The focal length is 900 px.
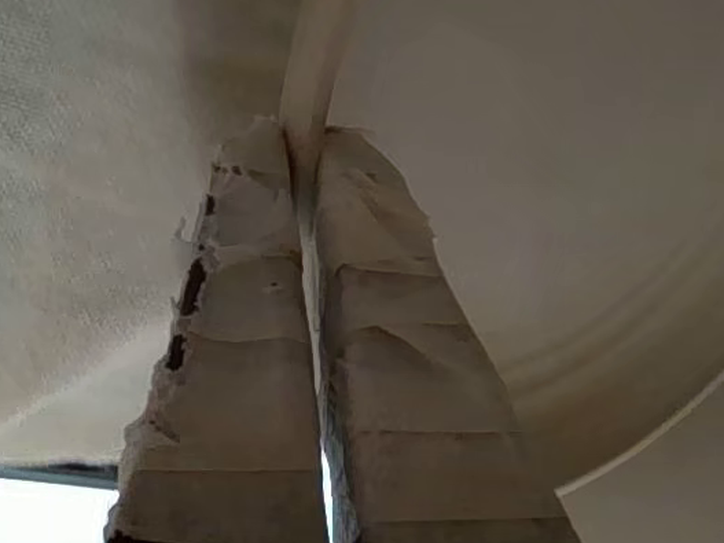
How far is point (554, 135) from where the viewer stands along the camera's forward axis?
0.660 feet

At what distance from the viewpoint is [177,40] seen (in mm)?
123

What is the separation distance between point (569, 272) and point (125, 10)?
0.138 meters

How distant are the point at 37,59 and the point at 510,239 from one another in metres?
0.122

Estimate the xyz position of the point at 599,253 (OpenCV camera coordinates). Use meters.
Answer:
(0.056, -0.005, 0.226)

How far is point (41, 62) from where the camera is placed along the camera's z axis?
0.359 ft

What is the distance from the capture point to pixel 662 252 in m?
0.237

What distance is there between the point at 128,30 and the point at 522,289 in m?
0.124

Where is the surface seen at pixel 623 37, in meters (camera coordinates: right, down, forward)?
(0.056, -0.051, 0.202)

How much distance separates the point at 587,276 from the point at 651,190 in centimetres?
2.6

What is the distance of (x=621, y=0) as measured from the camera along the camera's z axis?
197 mm

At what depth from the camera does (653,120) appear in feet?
0.718

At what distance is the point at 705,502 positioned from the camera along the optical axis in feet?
0.958

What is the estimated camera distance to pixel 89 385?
154mm

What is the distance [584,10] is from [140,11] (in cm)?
10.8

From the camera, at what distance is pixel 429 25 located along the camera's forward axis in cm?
16.5

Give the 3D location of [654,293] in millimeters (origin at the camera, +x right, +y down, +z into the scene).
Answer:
(72, 5, 239)

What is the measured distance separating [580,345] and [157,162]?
133mm
